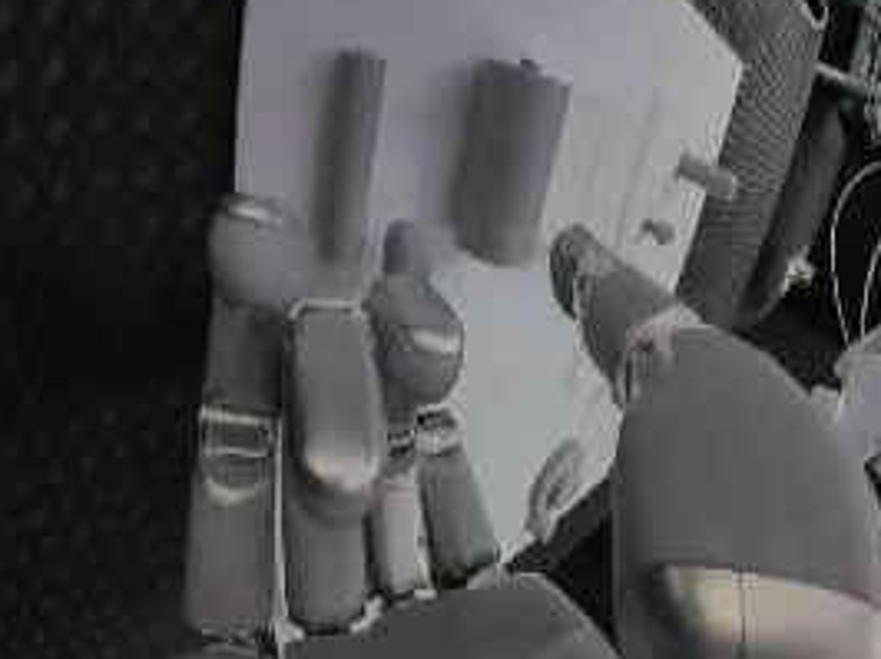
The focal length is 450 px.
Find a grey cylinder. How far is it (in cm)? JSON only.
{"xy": [518, 110], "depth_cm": 15.0}
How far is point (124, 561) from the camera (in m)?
0.126
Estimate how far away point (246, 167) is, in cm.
11.4
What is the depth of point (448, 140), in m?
0.161
